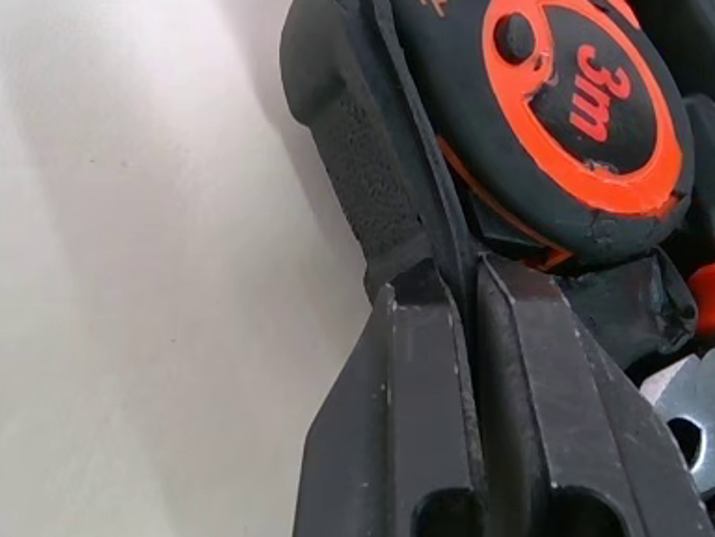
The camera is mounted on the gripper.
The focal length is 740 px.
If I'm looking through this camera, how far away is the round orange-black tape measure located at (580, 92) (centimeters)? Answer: around 11.8 centimetres
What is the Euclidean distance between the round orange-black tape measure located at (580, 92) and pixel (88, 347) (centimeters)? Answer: around 8.5 centimetres
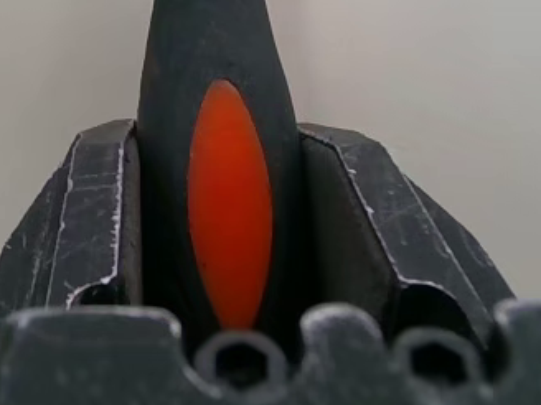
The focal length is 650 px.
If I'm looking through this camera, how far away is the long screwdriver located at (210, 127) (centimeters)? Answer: around 8.4 centimetres
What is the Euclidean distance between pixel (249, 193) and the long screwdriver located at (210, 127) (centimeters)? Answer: around 1.0 centimetres
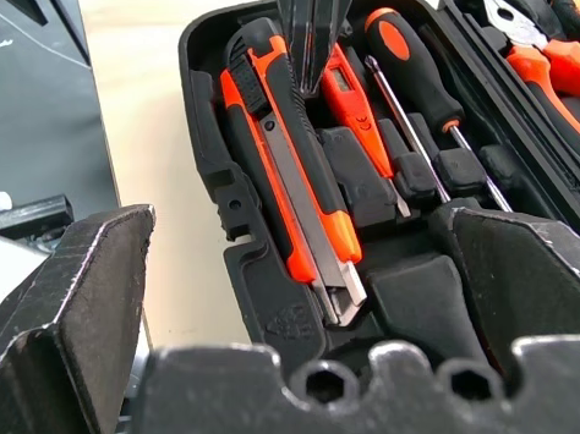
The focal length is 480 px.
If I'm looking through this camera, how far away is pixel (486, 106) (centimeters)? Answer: around 23.0 centimetres
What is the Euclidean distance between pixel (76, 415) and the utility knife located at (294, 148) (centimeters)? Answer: around 15.7 centimetres
